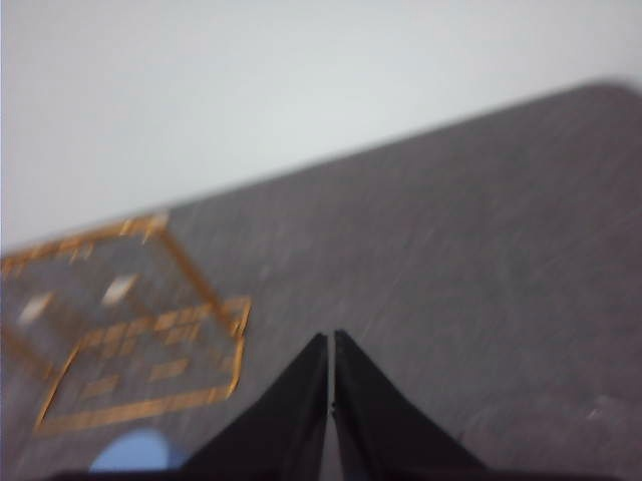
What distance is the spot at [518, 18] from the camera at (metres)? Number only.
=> 0.65
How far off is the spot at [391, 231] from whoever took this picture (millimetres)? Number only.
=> 555
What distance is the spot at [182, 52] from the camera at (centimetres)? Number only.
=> 68
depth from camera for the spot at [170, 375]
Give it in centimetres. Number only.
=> 48
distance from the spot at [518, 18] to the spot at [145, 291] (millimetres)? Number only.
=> 644
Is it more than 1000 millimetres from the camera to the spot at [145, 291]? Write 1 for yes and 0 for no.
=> 0
